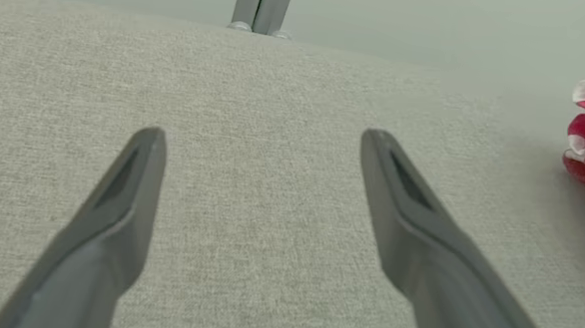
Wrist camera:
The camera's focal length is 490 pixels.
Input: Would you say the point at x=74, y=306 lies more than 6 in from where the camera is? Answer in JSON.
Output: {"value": false}
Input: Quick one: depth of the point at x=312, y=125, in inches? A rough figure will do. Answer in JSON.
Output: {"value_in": 11}
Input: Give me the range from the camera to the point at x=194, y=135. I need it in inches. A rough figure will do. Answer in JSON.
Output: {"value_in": 10}
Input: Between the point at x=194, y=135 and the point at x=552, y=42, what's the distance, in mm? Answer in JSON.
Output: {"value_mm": 799}
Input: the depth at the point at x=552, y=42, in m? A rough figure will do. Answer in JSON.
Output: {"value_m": 0.85}
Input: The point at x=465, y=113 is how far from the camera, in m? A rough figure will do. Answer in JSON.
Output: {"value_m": 0.38}
